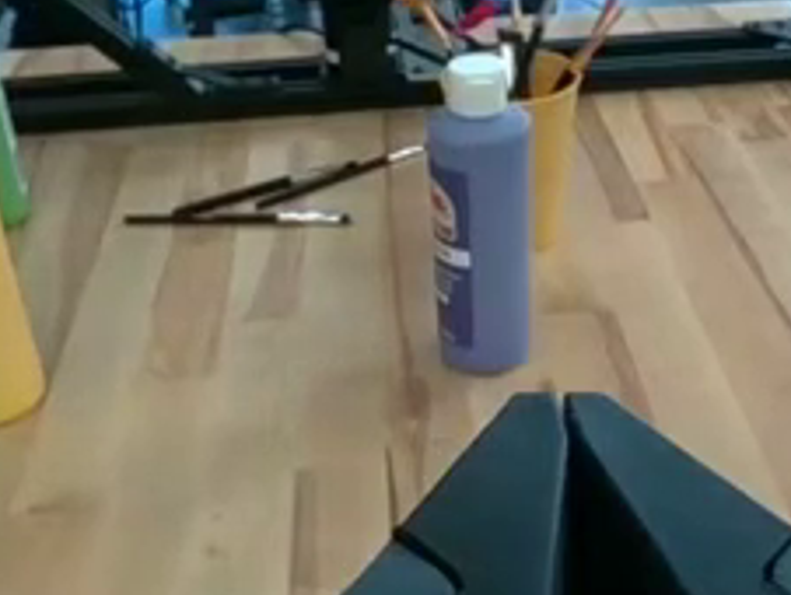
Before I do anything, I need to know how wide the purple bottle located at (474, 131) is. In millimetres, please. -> 46 millimetres.
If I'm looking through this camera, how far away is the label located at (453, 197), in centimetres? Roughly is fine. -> 54 centimetres.
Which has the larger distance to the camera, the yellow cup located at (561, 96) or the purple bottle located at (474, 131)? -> The yellow cup.
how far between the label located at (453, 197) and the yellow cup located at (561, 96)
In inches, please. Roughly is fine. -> 5 inches.
